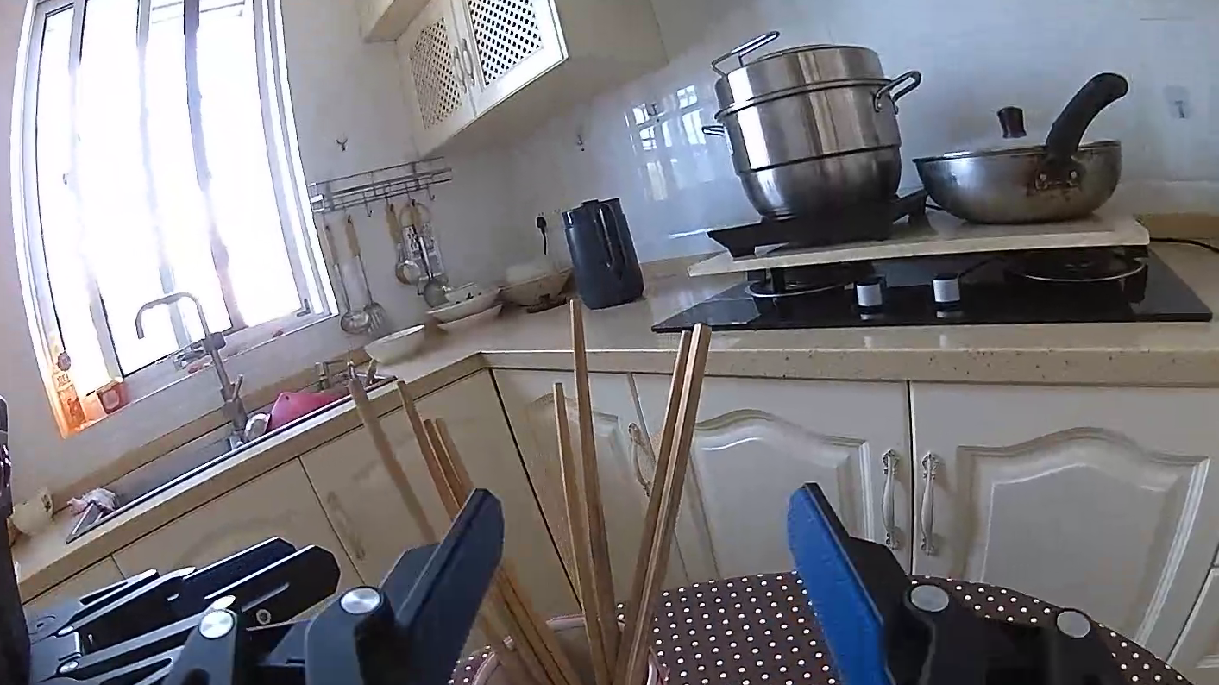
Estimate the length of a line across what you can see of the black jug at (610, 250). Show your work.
Real span ≈ 14.0 cm
Opposite edges: (572, 261), (633, 244)
Span in pixels = √((633 − 572)² + (261 − 244)²) = 63 px
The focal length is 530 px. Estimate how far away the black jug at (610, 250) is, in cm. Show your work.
Distance = focal length × real span / span in pixels = 530 × 14.0 / 63 = 117.8 cm
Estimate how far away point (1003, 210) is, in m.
0.523
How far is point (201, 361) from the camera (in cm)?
104.4
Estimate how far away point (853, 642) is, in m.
0.076
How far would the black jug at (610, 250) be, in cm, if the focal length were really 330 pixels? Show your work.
Distance = focal length × real span / span in pixels = 330 × 14.0 / 63 = 73.3 cm
